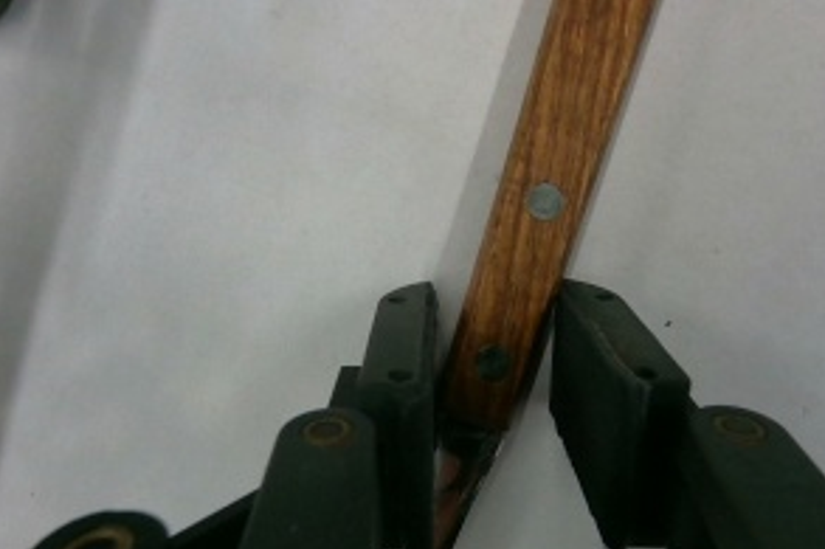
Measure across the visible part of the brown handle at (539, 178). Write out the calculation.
Real size: about 1.4 cm
Endpoints: (504, 166), (589, 195)
Size in pixels = sqrt((589 - 504)^2 + (195 - 166)^2) = 90 px
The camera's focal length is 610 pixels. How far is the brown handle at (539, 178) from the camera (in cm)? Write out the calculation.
Distance = focal length * real size / size in pixels = 610 * 1.4 / 90 = 9.5 cm
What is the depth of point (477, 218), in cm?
10.7
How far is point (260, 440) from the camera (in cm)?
11.2
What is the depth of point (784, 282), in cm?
10.7
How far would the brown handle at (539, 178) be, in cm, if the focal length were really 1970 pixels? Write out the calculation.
Distance = focal length * real size / size in pixels = 1970 * 1.4 / 90 = 30.6 cm
